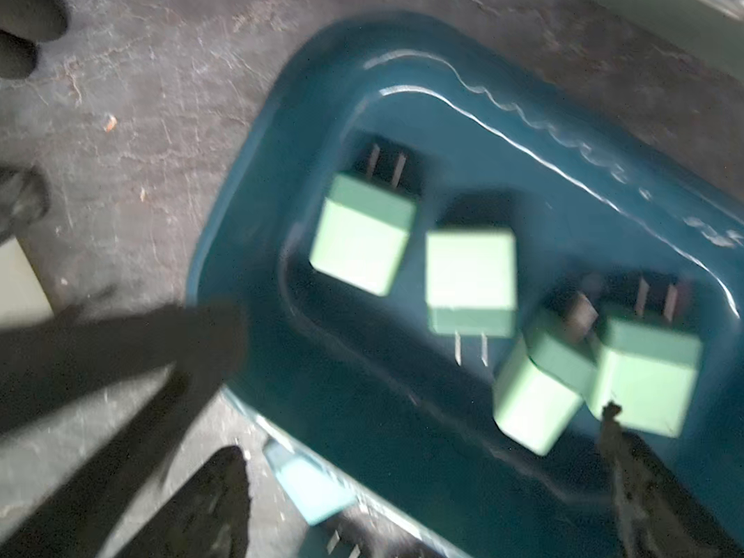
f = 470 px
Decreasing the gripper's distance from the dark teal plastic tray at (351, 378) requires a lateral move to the left.
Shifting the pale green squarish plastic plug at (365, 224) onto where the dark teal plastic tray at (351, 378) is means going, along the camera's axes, 1.1 centimetres left, 7.5 centimetres down and 2.6 centimetres forward.
